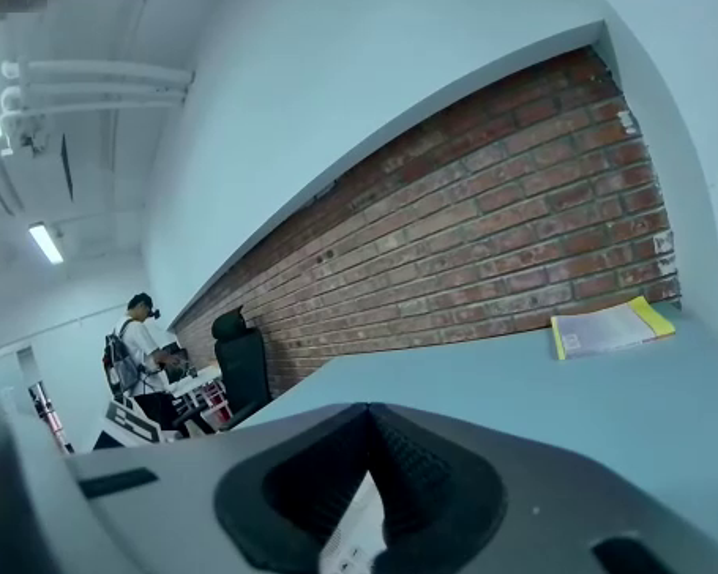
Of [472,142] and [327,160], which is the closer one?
[472,142]

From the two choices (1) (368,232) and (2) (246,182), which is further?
(2) (246,182)

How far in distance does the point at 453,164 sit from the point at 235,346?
4.745 ft

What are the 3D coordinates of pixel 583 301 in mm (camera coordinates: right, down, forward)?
(586, 38, 477)

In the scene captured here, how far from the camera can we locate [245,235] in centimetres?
108.4

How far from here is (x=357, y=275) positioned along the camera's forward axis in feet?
2.98

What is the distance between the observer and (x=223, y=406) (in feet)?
5.83

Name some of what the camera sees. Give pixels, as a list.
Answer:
- person (139, 339)

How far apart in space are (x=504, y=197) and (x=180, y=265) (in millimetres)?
2458

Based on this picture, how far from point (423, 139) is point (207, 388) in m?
2.11

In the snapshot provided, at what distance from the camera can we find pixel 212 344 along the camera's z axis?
2304mm

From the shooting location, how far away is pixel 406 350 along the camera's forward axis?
32.80 inches

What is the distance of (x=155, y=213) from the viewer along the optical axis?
2.33 m

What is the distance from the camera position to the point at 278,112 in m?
0.77

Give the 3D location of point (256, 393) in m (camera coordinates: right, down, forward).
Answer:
(-0.597, 0.611, 1.254)

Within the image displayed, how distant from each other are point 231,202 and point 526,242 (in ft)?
4.16

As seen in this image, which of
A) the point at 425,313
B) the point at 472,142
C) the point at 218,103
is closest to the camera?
the point at 472,142

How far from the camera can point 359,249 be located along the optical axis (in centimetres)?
87.3
